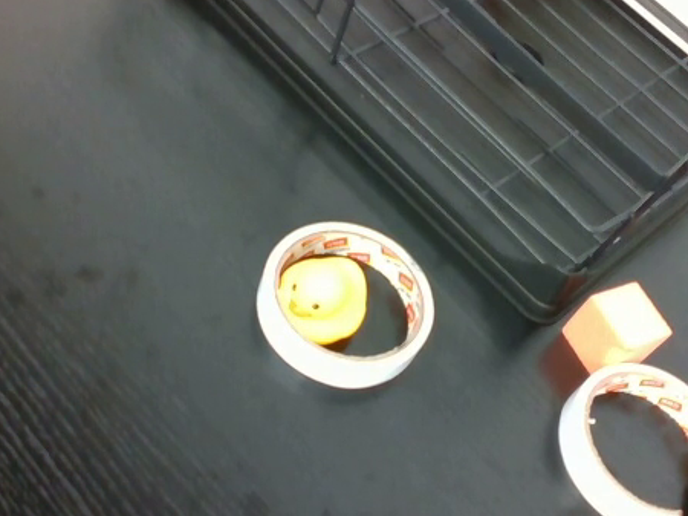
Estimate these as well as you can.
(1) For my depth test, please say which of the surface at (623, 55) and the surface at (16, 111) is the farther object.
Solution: Farther: the surface at (623, 55)
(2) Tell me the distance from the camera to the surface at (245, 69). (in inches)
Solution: About 22.7 in.
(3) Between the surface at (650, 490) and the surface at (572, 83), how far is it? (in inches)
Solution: Straight line: 11.7 in.
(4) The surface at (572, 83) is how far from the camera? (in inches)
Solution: Roughly 25.7 in.
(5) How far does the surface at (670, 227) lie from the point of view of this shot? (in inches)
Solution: The depth is 24.0 in.
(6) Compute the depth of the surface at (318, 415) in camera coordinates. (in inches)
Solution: I'd estimate 18.0 in.
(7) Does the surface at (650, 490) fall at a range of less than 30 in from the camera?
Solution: yes
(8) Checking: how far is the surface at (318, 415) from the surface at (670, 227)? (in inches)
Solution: About 11.5 in, straight-line.
